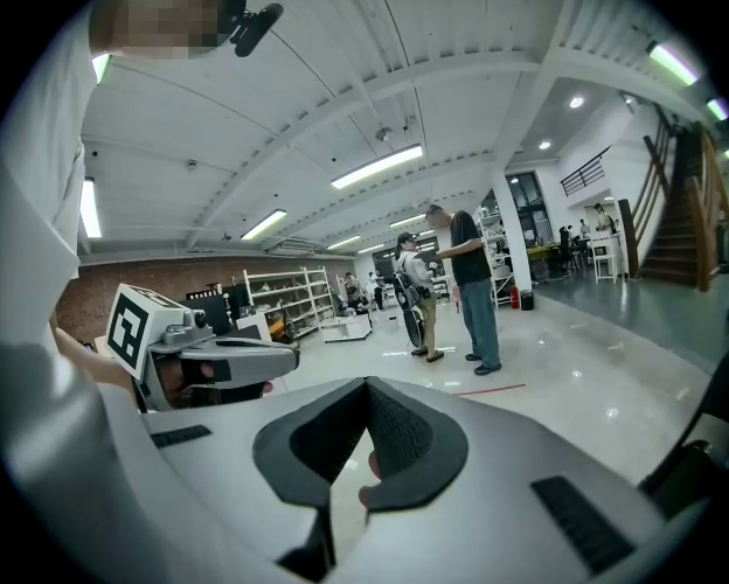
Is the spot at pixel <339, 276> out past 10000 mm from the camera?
no
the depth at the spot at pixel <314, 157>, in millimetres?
1938 mm.
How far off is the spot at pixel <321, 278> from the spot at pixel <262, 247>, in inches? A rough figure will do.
roughly 74 in
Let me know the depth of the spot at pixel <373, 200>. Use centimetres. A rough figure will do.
About 356 cm from the camera.
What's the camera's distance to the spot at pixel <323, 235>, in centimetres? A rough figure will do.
About 498 cm.
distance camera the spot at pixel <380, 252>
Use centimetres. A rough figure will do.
492 cm from the camera.
